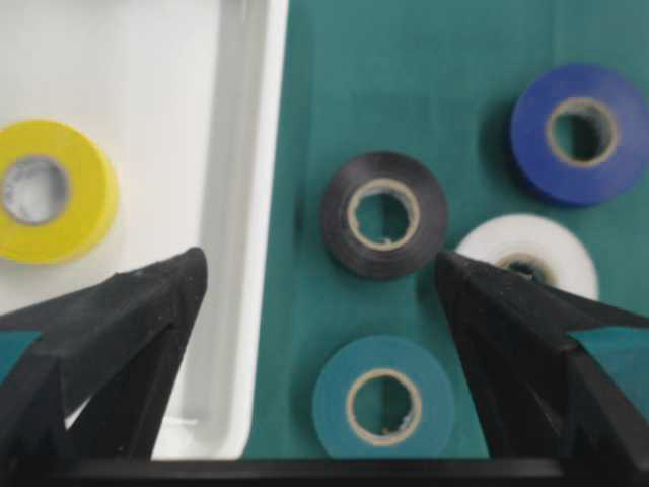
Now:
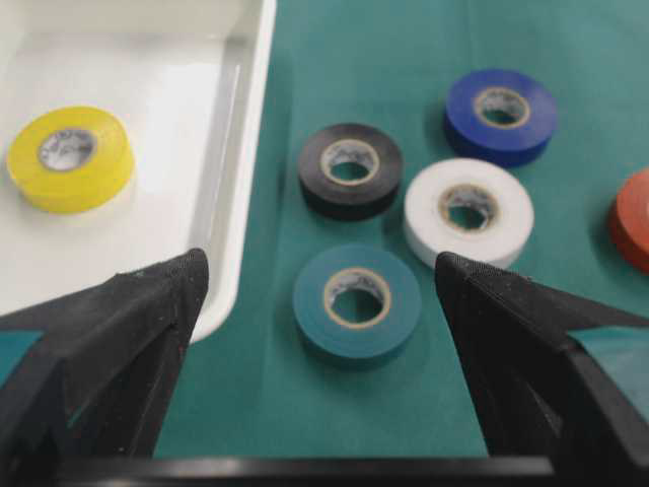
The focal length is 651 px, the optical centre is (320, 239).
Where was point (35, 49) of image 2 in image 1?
out of view
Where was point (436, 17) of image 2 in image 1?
out of view
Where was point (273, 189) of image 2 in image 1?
[289, 231]
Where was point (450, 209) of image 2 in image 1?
hidden
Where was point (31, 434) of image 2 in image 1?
on the gripper
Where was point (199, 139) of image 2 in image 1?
[197, 155]
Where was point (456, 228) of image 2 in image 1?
hidden
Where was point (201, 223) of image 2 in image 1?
hidden
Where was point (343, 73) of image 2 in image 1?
[379, 48]
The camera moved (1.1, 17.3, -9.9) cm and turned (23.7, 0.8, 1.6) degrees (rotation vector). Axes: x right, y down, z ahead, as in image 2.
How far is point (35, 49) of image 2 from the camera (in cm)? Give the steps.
Match in image 1: out of view, so can't triangulate
Estimated depth ≈ 49.8 cm
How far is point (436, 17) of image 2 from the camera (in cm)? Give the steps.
Match in image 1: out of view, so can't triangulate
Estimated depth ≈ 52.1 cm
